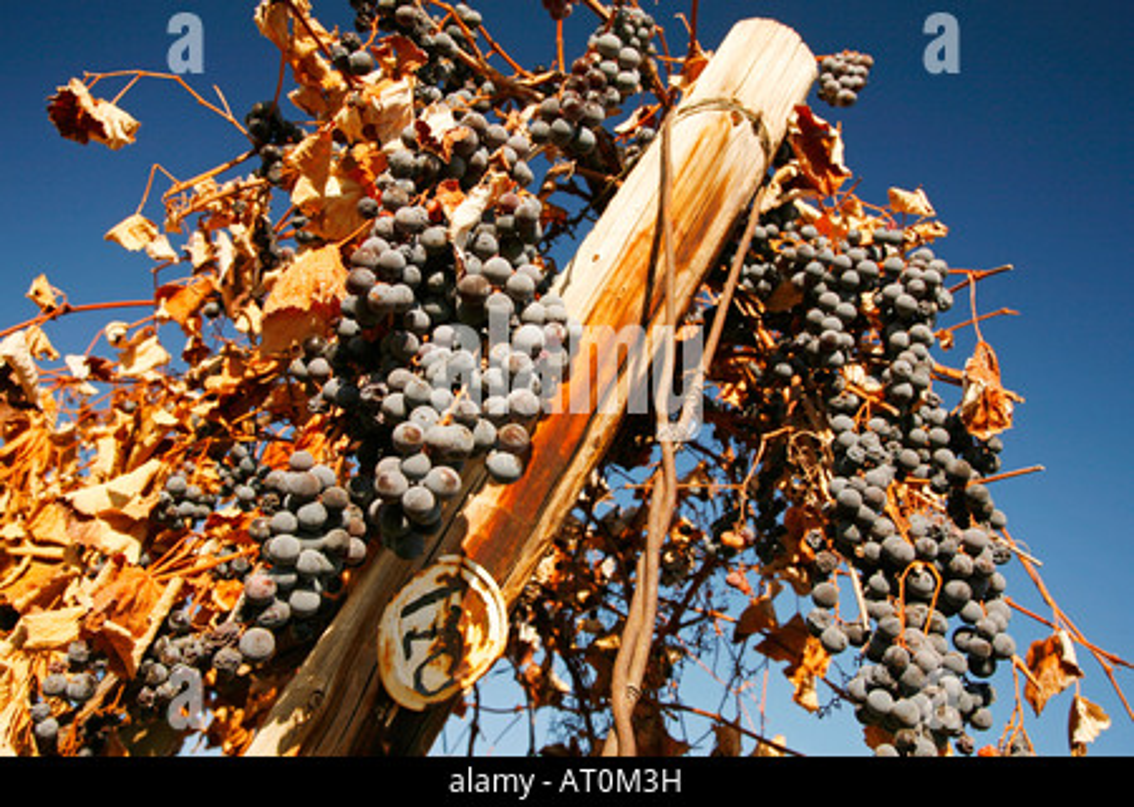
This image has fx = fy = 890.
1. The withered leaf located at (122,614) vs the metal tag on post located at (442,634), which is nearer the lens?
The metal tag on post
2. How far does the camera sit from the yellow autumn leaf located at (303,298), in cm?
69.2 centimeters
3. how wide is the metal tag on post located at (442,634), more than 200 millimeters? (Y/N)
N
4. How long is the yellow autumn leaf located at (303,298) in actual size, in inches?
3.9 inches
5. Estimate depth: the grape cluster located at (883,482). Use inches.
29.6 inches
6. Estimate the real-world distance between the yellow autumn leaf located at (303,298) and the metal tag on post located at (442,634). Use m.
0.282 meters
